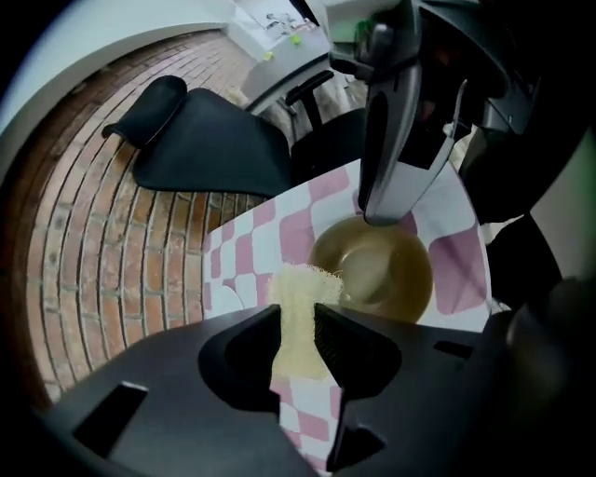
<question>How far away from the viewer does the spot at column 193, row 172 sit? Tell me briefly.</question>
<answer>0.288 m from the camera.</answer>
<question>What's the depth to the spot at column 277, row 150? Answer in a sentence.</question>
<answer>The camera is 0.550 m from the spot at column 277, row 150.</answer>
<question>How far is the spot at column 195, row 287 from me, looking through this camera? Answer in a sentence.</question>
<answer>I'd estimate 0.370 m.</answer>
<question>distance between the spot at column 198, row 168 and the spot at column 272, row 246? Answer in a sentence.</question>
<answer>It comes to 0.300 m.</answer>
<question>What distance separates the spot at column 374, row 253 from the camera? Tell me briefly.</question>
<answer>0.151 m from the camera.</answer>
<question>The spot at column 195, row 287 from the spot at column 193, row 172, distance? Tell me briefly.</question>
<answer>~0.337 m</answer>
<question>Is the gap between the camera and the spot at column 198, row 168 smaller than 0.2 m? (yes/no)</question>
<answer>no</answer>
